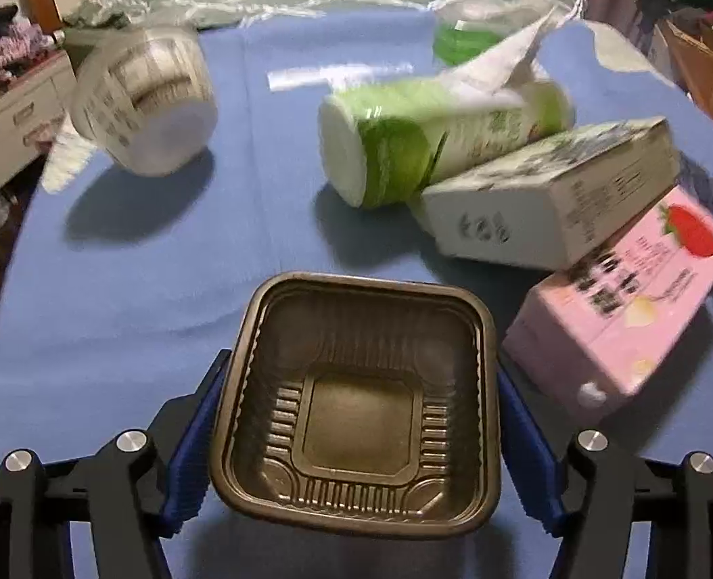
Along the camera's viewing axis, the point at x=371, y=8 is 99.8 cm out.
The distance between the lens and the point at x=256, y=440 is 9.4 cm.
In this photo, of the point at x=111, y=172 and the point at x=361, y=559, the more distant one is the point at x=111, y=172.
Of the point at x=62, y=169 and the point at x=100, y=268, the more distant from the viewpoint is the point at x=62, y=169.
The estimated depth of the point at x=155, y=264 from the camera is 18.0 cm.
The point at x=256, y=440 and the point at x=111, y=172 sit about 21.6 cm from each other.
